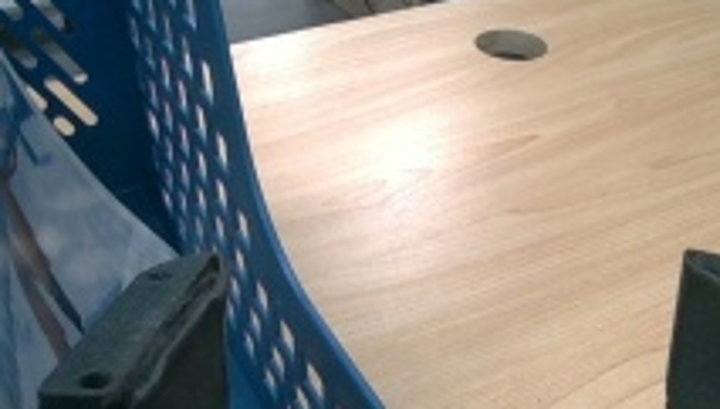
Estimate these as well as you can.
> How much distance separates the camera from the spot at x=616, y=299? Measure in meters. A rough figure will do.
0.31 meters
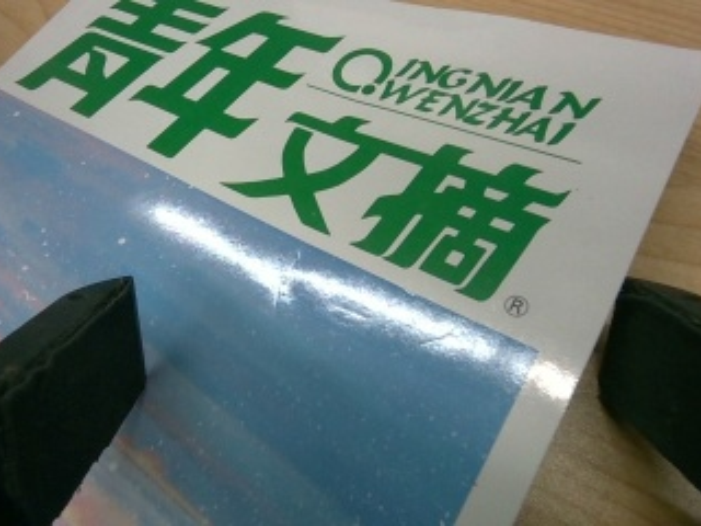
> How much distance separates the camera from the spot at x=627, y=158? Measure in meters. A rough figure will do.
0.09 meters
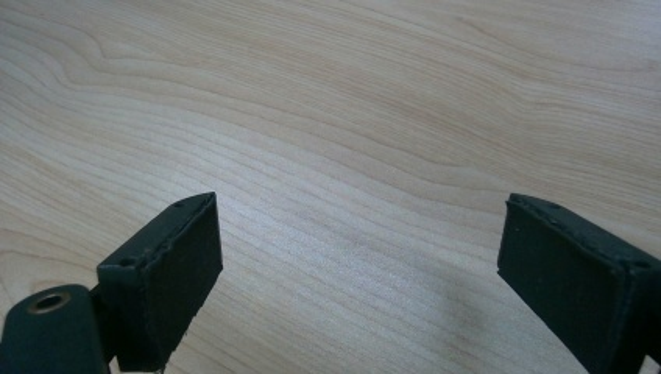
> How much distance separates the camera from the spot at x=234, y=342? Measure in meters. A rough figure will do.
0.13 meters
